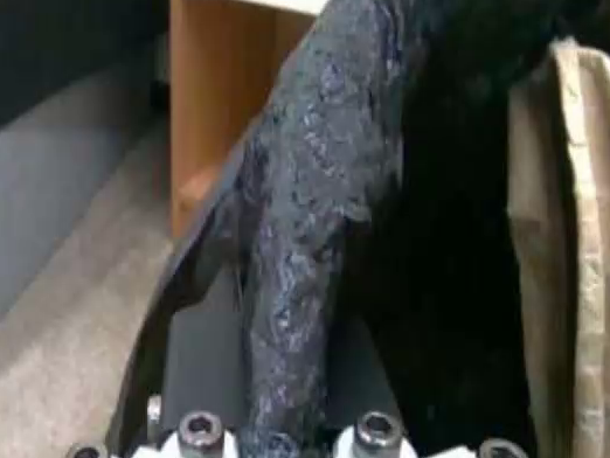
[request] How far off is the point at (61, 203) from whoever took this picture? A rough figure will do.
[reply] Close to 30 inches.
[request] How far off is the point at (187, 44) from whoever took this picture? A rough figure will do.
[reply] Close to 29 inches.
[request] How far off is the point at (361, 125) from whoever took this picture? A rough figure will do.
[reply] Close to 4 inches.
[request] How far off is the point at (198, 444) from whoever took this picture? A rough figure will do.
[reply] Close to 3 inches.
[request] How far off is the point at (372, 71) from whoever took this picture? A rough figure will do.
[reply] Close to 4 inches.
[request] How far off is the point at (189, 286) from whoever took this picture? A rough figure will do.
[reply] Close to 6 inches.
